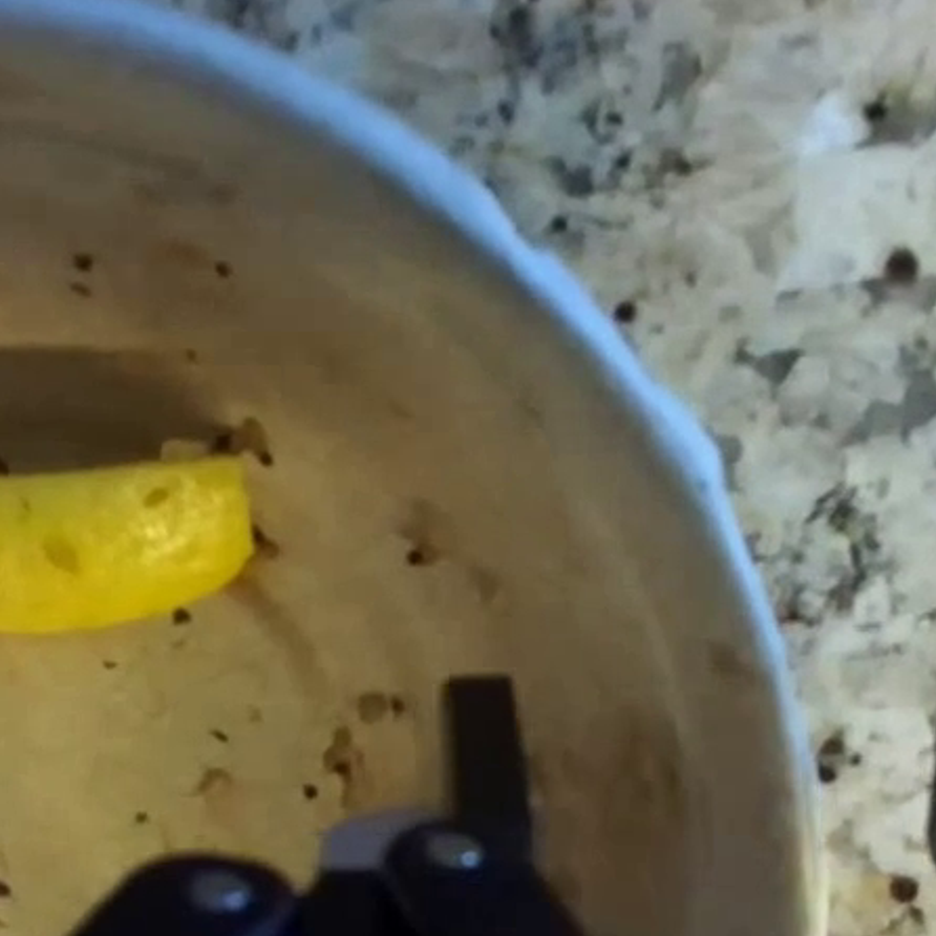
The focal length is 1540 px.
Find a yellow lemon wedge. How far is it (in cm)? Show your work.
Pixel: (43, 552)
Edges: (42, 476), (49, 633)
Size in the image = √((49 − 42)² + (633 − 476)²) = 157 px
Real size ≈ 2.2 cm
Depth = focal length × real size / size in the image = 1540 × 2.2 / 157 = 21.6 cm
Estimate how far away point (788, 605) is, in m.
0.229
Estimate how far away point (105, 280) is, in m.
0.190
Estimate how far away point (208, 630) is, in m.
0.223
